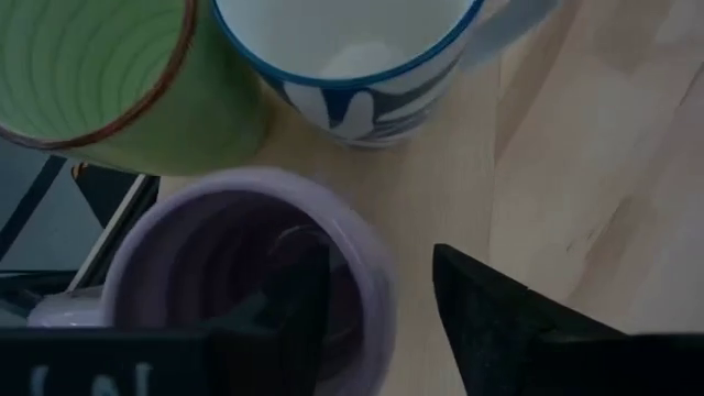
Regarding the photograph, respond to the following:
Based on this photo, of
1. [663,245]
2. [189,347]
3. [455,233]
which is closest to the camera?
[189,347]

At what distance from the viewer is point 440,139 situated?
0.198 m

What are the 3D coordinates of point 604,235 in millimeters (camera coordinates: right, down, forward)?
(225, 31, 318)

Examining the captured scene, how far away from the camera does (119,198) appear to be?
4.060ft

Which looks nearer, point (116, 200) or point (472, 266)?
point (472, 266)

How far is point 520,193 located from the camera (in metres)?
0.331

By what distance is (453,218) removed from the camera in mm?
192

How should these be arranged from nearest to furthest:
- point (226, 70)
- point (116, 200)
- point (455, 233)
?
1. point (226, 70)
2. point (455, 233)
3. point (116, 200)

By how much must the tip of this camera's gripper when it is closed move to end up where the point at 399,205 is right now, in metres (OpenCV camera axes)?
(0.015, -0.017, 0.087)

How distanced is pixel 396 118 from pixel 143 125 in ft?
0.277

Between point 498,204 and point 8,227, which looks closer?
point 498,204

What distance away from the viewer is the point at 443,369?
18.4cm

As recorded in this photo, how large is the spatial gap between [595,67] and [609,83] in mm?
20

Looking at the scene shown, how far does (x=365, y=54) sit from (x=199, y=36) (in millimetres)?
109

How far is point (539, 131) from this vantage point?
336 millimetres

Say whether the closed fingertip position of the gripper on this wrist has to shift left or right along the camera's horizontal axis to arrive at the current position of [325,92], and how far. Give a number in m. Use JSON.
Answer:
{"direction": "left", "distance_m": 0.018}

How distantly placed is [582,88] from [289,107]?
0.949ft

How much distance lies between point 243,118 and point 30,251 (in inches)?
63.48

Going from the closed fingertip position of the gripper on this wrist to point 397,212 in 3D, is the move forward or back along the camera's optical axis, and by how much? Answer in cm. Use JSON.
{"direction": "forward", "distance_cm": 8.6}

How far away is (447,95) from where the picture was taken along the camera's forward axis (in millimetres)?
201

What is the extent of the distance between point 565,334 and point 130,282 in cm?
10.7

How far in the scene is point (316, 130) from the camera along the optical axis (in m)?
0.206

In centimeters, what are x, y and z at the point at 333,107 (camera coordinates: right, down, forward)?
(-0.7, -3.0, 11.3)

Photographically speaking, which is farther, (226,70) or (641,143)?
(641,143)

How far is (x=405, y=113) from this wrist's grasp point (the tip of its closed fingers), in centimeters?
5.5

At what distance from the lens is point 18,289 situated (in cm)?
34.8

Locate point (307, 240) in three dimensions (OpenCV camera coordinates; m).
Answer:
(-0.019, 0.016, 0.144)
